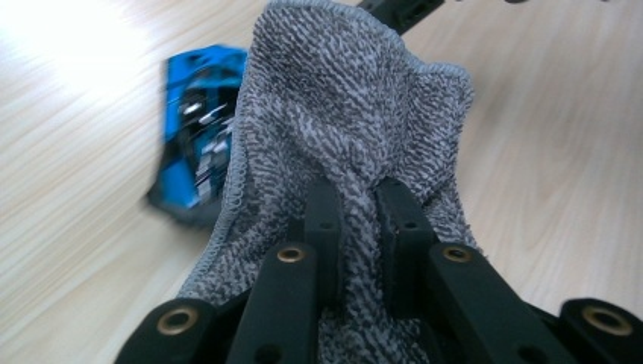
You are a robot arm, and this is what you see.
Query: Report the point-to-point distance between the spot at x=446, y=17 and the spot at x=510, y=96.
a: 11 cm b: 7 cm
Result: a
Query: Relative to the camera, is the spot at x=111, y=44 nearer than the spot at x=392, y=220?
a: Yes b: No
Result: b
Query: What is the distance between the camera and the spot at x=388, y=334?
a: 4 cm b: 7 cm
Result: b
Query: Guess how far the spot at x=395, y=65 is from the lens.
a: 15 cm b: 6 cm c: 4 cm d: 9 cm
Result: d
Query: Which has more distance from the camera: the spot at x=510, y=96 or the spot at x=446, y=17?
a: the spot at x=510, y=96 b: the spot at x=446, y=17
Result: b
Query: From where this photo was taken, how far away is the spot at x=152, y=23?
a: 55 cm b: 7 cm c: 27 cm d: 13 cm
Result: c
